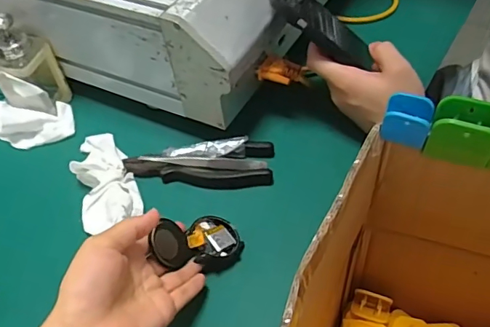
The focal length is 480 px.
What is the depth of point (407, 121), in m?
0.364
